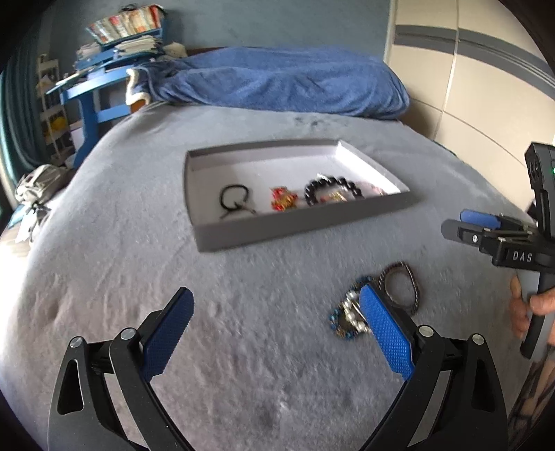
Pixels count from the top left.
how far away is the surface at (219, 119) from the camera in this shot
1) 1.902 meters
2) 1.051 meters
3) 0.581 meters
3)

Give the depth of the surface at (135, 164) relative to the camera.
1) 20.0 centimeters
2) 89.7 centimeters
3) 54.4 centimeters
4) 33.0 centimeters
4)

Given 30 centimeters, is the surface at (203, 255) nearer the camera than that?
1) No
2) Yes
2)

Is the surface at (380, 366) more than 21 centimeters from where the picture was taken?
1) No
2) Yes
1)

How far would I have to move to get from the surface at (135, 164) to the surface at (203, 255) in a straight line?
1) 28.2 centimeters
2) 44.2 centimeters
1)

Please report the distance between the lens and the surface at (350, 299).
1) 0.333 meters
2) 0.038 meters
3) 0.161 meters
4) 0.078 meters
3)

